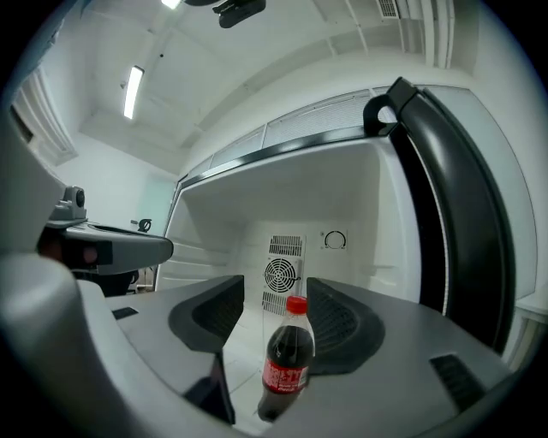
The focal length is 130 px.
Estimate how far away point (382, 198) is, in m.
0.094
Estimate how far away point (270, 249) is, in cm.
33.3
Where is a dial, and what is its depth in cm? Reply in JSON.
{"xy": [336, 241], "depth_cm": 26.2}
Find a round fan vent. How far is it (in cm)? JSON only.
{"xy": [281, 278], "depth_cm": 28.9}
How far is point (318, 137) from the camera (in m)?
0.119
